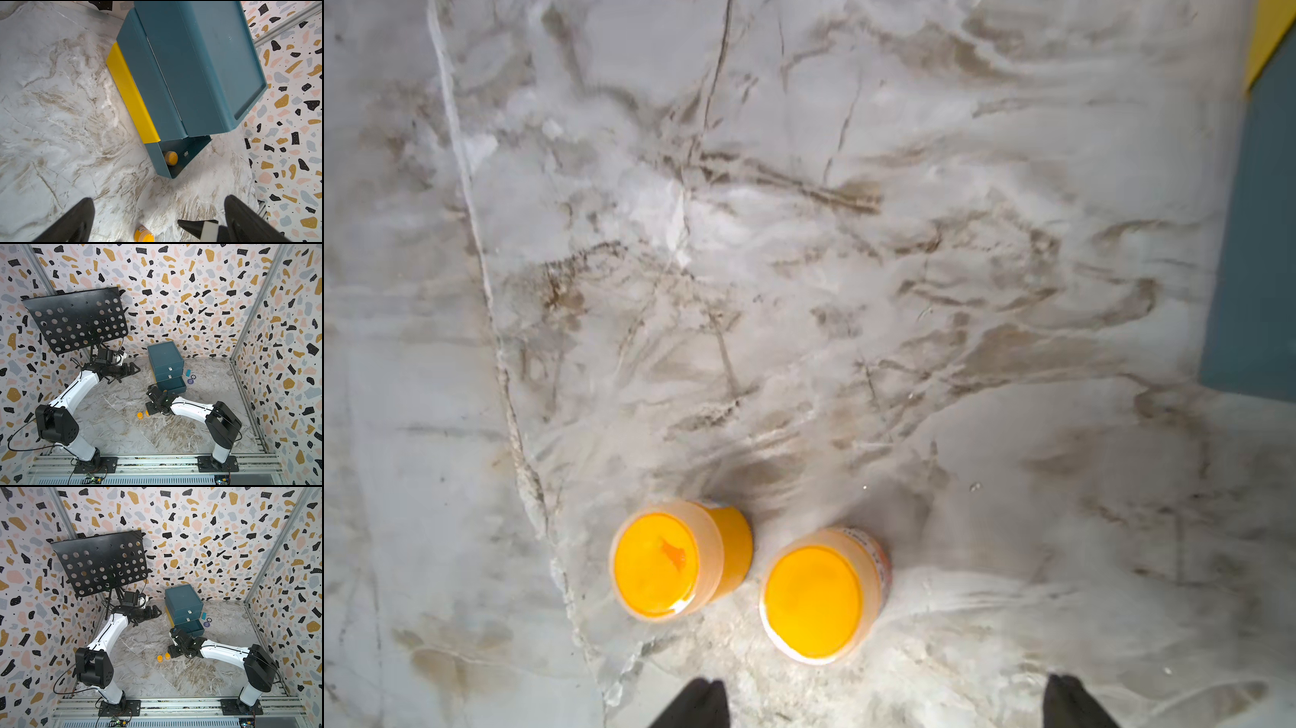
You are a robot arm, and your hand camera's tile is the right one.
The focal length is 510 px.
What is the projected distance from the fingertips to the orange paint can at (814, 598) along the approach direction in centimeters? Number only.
4.5
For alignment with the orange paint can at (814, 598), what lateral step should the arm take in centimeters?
left by 2.1
